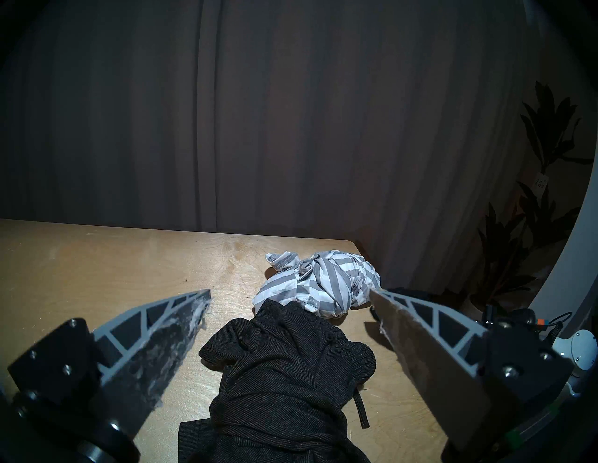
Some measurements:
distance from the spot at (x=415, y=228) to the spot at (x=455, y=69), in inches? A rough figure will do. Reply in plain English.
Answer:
approx 34 inches
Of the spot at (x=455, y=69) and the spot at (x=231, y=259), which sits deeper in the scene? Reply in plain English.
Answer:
The spot at (x=455, y=69) is further.
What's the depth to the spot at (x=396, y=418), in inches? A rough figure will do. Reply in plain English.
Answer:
That's 10 inches.
